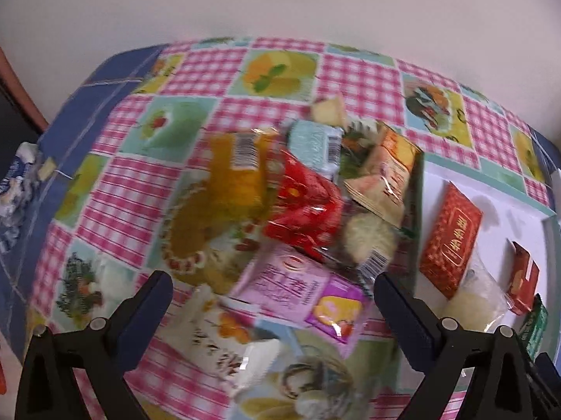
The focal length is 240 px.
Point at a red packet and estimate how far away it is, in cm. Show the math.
Pixel: (304, 210)
Opposite edges: (296, 246), (315, 171)
Span in pixels = √((315 − 296)² + (246 − 171)²) = 77 px
True span ≈ 5.9 cm
Distance = focal length × true span / span in pixels = 240 × 5.9 / 77 = 18.4 cm
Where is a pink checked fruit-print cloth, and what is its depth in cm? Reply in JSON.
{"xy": [203, 69], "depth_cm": 33.2}
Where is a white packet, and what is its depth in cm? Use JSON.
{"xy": [230, 345], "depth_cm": 15.4}
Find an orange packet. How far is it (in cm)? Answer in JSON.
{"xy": [233, 179], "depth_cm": 19.1}
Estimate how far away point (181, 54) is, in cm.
36.0
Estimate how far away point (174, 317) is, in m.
0.169
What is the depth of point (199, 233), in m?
0.216
